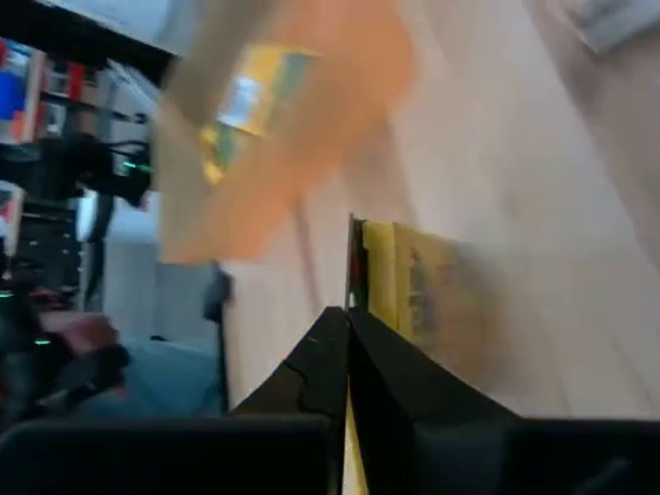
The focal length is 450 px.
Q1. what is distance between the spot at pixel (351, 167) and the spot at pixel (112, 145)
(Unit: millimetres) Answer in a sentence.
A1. The distance of the spot at pixel (351, 167) from the spot at pixel (112, 145) is about 505 millimetres.

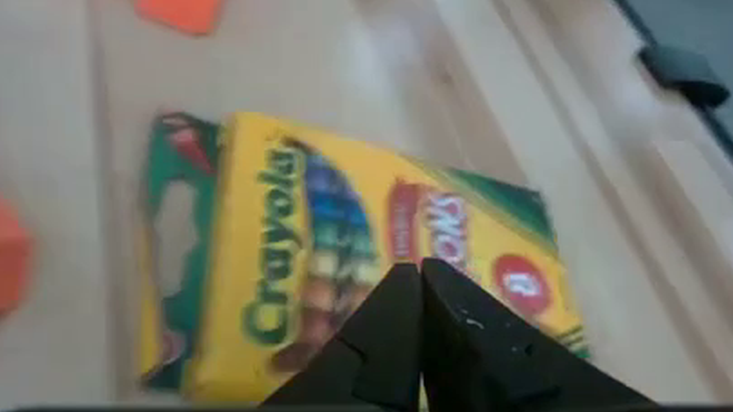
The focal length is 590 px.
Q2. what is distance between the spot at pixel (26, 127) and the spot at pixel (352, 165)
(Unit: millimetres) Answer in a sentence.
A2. The distance of the spot at pixel (26, 127) from the spot at pixel (352, 165) is about 76 millimetres.

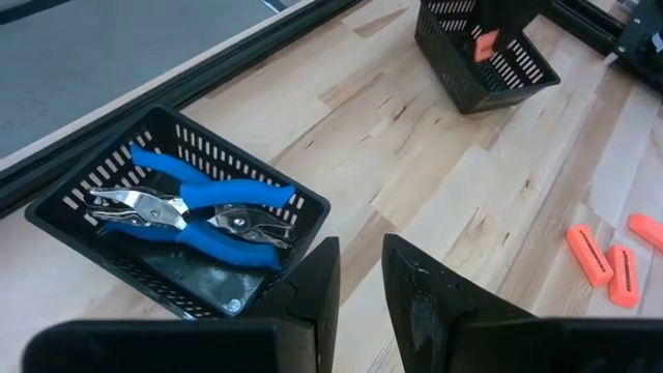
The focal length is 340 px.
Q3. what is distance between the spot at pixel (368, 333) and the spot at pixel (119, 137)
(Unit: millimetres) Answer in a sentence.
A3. The distance of the spot at pixel (368, 333) from the spot at pixel (119, 137) is about 232 millimetres.

